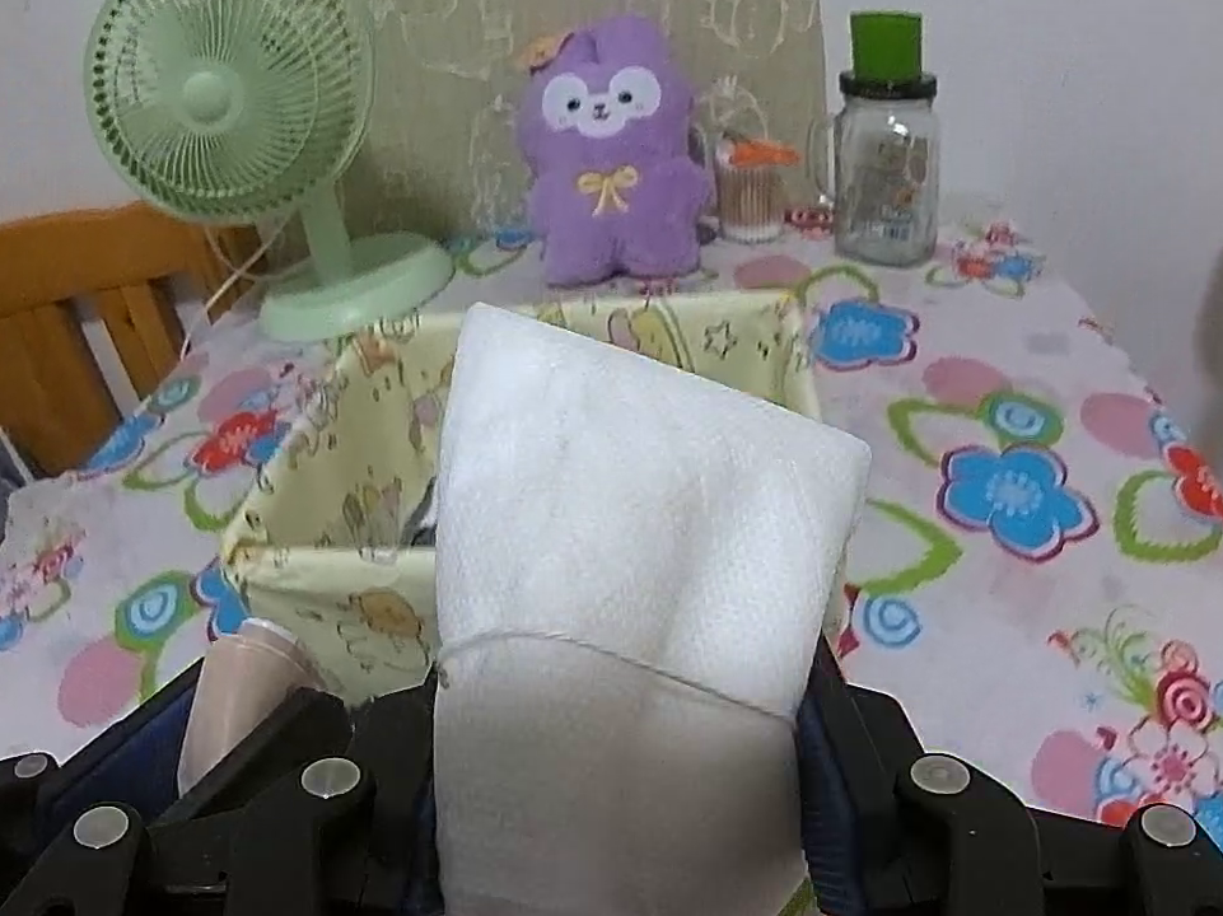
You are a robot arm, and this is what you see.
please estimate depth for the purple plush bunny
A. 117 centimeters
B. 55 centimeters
B.
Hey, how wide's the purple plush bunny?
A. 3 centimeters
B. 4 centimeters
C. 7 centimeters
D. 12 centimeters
D.
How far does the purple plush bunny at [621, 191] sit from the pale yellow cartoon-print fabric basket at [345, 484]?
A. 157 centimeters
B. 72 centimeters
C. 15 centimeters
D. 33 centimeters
D.
